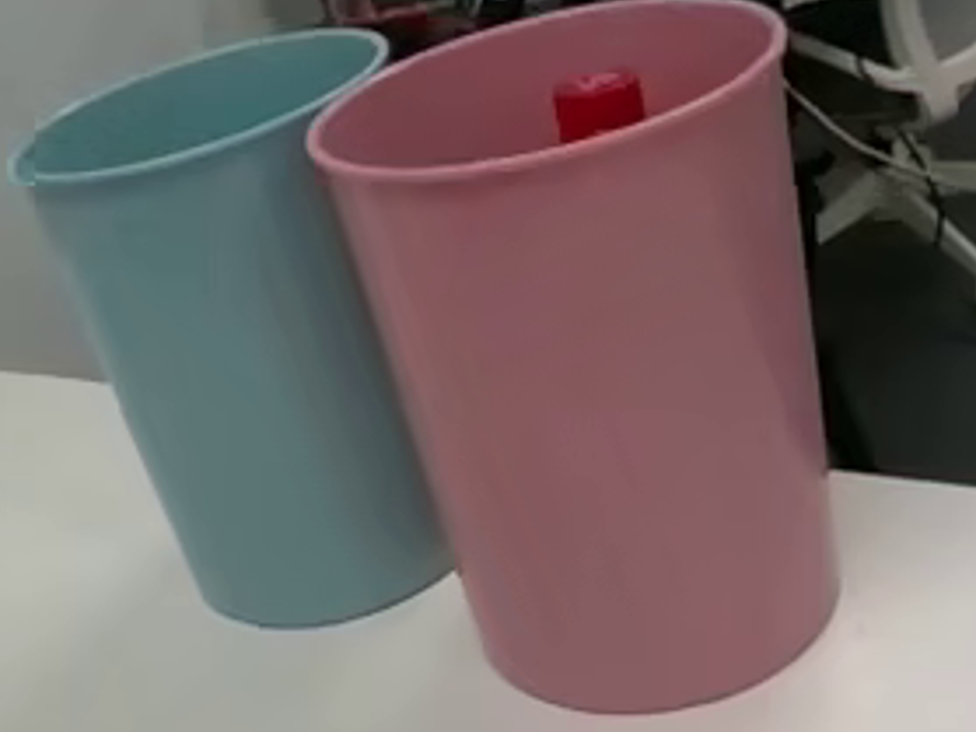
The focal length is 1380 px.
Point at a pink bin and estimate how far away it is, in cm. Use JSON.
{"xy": [617, 415], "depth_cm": 44.4}
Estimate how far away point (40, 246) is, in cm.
188.1
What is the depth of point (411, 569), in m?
0.61
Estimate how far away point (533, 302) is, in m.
0.43
